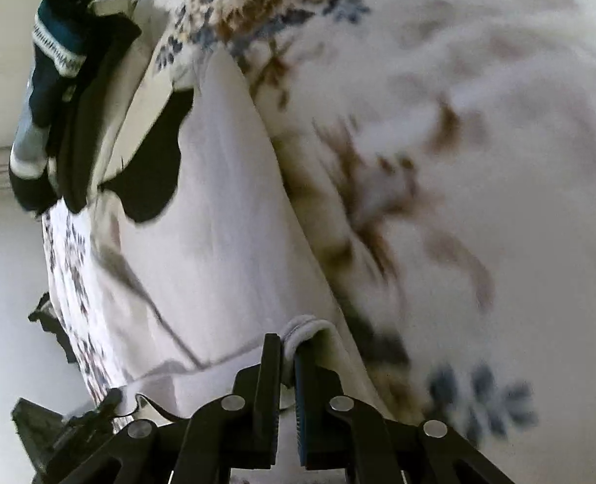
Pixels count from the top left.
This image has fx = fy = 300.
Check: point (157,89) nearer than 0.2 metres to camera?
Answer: no
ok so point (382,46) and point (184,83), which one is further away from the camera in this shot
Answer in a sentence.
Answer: Comparing point (382,46) with point (184,83), the object at greater depth is point (184,83).
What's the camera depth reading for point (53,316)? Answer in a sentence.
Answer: From the lens, point (53,316) is about 1.388 metres away.
